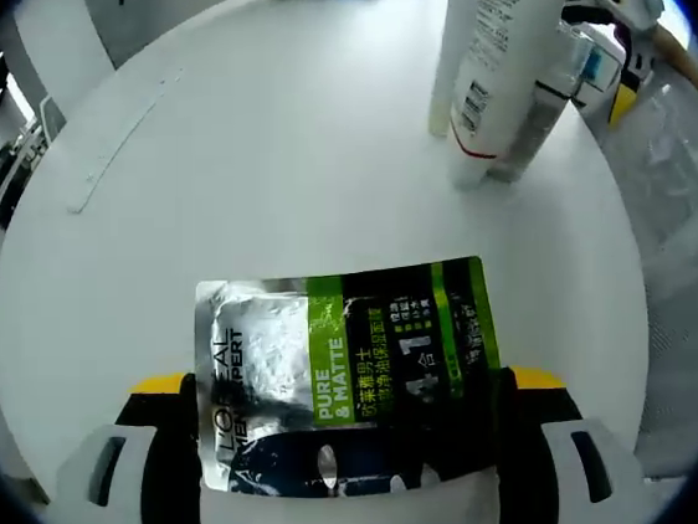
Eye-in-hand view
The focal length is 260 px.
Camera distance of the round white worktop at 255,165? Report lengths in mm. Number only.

169

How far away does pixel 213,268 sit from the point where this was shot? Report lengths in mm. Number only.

140

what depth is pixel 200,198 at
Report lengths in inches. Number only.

6.3

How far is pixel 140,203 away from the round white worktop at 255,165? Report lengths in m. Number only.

0.109

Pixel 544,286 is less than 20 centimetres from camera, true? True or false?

true

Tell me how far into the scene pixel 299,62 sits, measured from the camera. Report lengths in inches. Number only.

9.1

